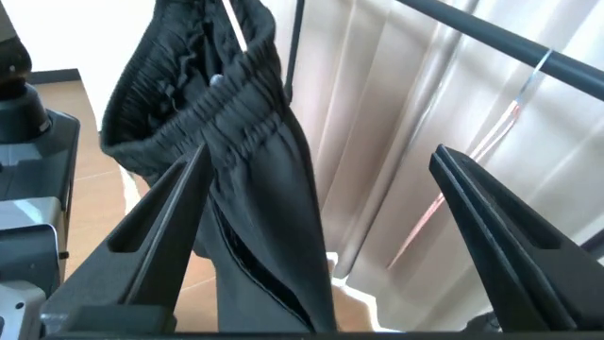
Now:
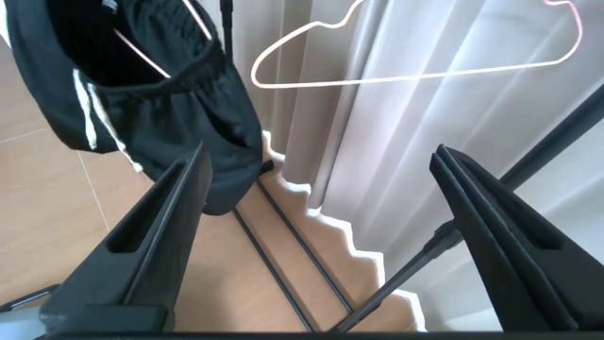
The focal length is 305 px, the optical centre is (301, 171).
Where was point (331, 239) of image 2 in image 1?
[354, 312]
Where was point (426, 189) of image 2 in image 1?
[453, 274]
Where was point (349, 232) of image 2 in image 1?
[373, 307]
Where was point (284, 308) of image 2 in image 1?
out of view
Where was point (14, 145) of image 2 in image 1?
[74, 187]
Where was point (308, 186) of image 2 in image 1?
[333, 255]
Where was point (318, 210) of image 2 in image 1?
[342, 280]
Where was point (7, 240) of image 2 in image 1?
hidden
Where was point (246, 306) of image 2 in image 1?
out of view
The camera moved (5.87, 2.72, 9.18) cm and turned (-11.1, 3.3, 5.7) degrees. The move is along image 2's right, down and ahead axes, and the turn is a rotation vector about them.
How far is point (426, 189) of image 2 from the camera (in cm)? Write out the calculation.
In image 1: (453, 274)
Lens distortion: small
Corrected for the turn = (453, 274) rotated by (11.1, -3.3, -5.7) degrees = (432, 196)
Disparity in y = 196 - 189 = 7 px, too small to triangulate
Depth ≈ 80.6 cm
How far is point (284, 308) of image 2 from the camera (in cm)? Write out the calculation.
In image 1: out of view, so can't triangulate
Depth ≈ 102.5 cm
